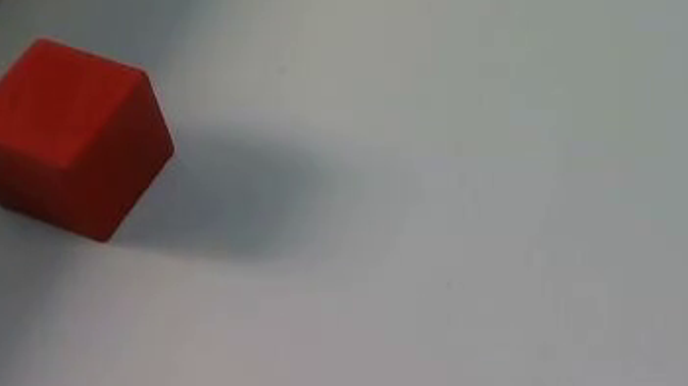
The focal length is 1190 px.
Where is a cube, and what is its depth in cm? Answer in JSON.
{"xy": [69, 136], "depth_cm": 42.9}
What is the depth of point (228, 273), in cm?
45.0
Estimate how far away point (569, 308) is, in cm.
43.5
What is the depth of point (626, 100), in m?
0.502
